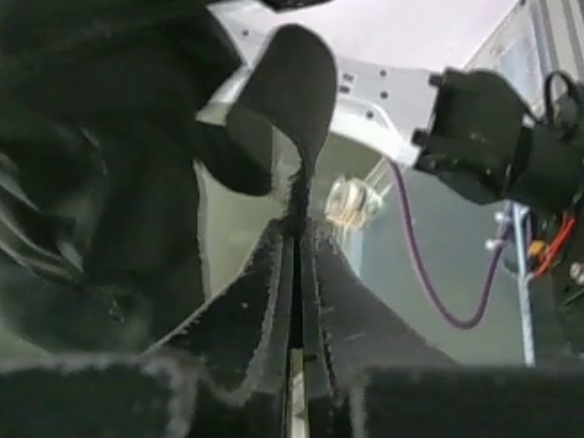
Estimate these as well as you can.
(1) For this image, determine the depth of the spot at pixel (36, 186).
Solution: Around 17.7 centimetres.
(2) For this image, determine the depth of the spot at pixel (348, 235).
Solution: Around 108.4 centimetres.
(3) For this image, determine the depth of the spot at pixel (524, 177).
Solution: Around 52.7 centimetres.
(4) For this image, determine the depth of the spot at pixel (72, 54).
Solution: Around 15.9 centimetres.
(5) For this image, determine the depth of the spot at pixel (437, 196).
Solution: Around 82.4 centimetres.
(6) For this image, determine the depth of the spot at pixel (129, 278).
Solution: Around 19.6 centimetres.
